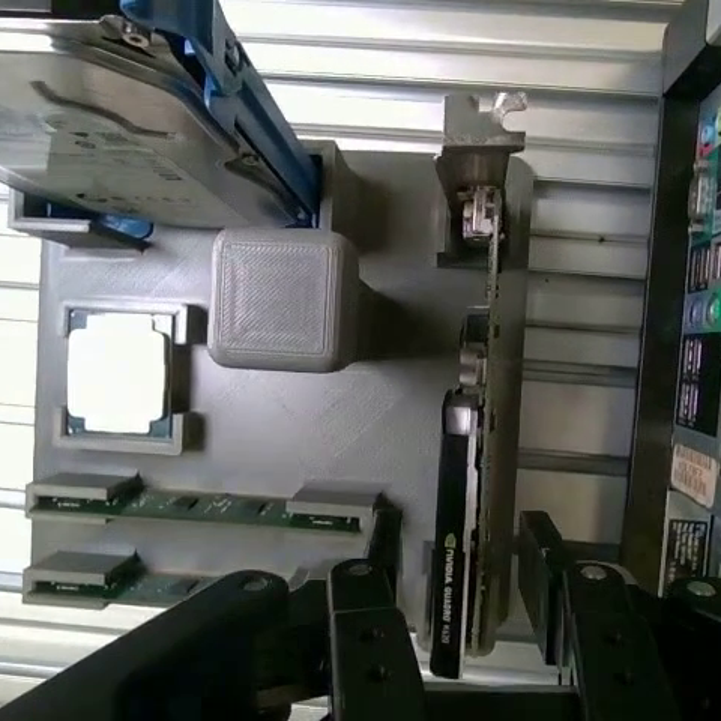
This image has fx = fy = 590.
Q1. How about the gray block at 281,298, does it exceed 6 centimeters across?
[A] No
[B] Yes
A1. A

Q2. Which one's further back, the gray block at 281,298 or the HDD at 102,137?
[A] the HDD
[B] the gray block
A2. A

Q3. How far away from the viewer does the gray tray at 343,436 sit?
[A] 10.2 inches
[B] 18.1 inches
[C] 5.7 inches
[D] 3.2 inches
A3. A

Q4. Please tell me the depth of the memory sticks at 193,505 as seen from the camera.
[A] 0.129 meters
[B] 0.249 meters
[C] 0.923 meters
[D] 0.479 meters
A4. B

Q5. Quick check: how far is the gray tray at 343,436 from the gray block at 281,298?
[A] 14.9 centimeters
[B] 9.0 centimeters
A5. A

